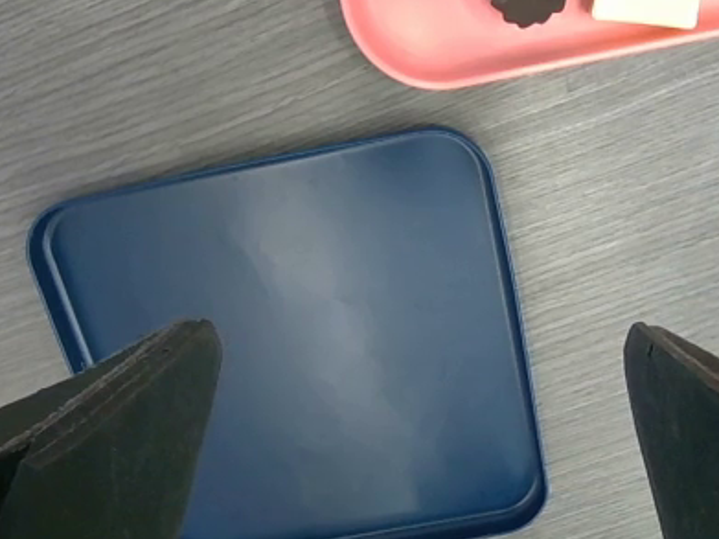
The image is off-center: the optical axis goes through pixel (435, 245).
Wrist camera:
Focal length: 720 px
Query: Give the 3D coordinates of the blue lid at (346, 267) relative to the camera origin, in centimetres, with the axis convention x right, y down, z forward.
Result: (-3.6, 0.9, 29.3)
